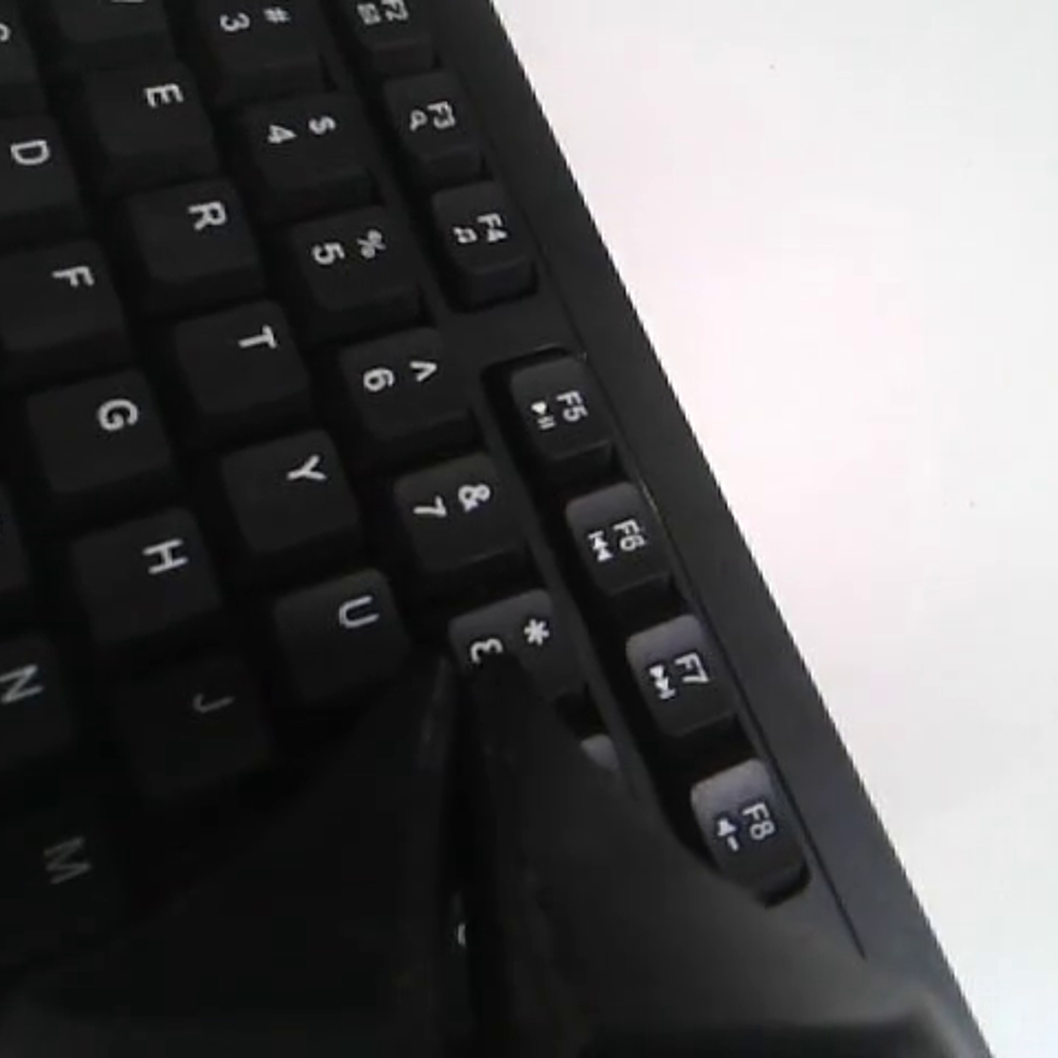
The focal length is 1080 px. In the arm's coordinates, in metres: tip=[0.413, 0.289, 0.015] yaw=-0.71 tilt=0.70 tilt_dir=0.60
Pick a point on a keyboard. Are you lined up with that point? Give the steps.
Keyboard: pixel (199, 373)
Where the gripper would land if lowered straight down: (442, 791)
Gap right in the image: about -0.032 m
Gap up in the image: about 0.050 m
Image right, in the arm's axes = (cos(yaw), sin(yaw)) = (cos(-0.71), sin(-0.71)) = (0.758, -0.652)
Image up, in the arm's axes = (-sin(yaw), cos(yaw)) = (0.652, 0.758)
Move = gap right * image right + gap up * image up = -0.032 * (0.758, -0.652) + 0.050 * (0.652, 0.758) = (0.008, 0.059) m
Goal = tip + move = (0.413, 0.289) + (0.008, 0.059) = (0.421, 0.348) m
Length of the move = sqrt(0.008^2 + 0.059^2) = 0.060 m
Lined up (within 0.02 m)? 0.060 >= 0.02, so no
